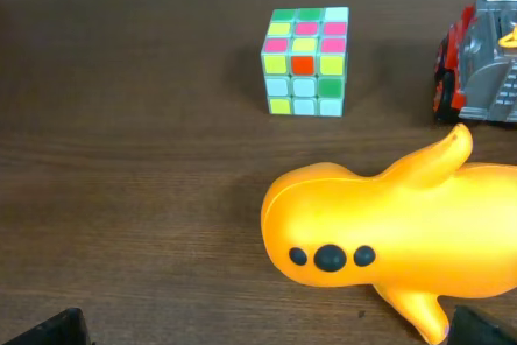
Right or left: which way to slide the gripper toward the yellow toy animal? right
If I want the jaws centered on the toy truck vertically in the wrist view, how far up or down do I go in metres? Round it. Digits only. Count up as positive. 0.05
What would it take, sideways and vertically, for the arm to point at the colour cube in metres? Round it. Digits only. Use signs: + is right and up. [0.02, 0.04]
